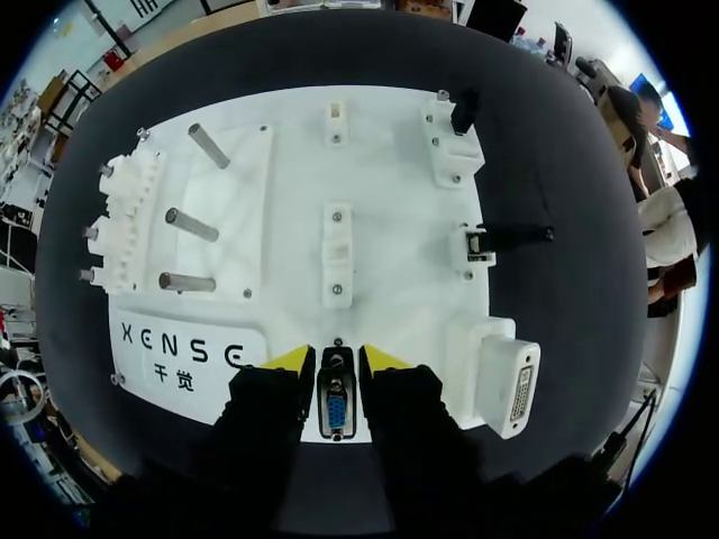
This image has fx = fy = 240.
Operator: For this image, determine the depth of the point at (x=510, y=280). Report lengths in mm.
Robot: roughly 138mm
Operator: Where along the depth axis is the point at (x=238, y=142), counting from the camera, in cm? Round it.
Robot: roughly 14cm
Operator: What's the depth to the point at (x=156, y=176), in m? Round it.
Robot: roughly 0.14m
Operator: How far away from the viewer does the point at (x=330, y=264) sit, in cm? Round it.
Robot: roughly 13cm
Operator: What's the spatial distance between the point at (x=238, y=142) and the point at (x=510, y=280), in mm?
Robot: roughly 213mm
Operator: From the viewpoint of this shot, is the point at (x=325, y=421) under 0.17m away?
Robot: yes
